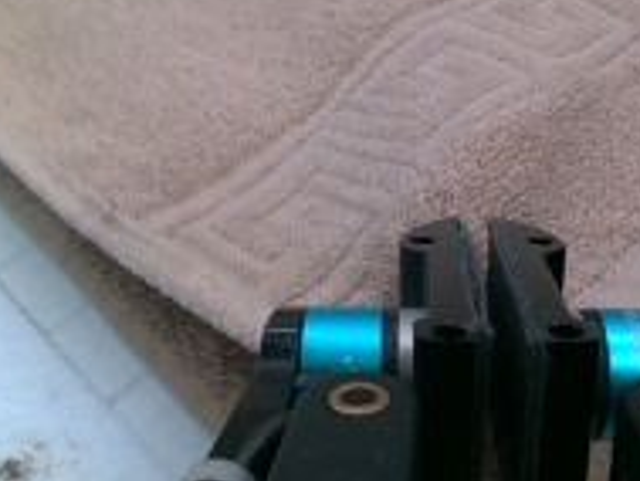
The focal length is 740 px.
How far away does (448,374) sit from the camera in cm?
7.9

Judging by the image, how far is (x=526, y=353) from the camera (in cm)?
7.9

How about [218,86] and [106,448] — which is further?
[218,86]

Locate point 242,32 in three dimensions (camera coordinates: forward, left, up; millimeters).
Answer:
(211, 21, 58)

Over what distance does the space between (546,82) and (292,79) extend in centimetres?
6.7

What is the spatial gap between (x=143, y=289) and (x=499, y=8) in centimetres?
12.6

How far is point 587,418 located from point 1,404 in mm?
126

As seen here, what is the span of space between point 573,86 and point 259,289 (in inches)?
3.89

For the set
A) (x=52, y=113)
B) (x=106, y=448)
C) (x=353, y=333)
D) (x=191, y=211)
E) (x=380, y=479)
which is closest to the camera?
(x=380, y=479)

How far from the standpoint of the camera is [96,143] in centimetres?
18.9

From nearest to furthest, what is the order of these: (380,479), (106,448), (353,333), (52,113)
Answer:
(380,479) < (353,333) < (106,448) < (52,113)

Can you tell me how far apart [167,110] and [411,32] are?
7.0 centimetres

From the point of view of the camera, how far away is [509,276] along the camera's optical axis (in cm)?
9.2

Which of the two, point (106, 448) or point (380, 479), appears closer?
point (380, 479)

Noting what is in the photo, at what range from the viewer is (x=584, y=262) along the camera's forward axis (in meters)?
0.157

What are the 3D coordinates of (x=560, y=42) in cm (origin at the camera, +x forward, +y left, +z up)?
(19.8, -6.7, 5.5)

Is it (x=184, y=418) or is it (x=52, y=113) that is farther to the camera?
(x=52, y=113)

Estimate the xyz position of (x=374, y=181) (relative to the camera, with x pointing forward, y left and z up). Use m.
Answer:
(0.175, -0.013, 0.014)

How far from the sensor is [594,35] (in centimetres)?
19.9

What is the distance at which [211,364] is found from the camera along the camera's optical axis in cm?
15.6

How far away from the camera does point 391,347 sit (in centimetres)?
8.4

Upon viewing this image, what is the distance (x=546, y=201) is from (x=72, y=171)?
4.42 inches

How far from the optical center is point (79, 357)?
0.164m
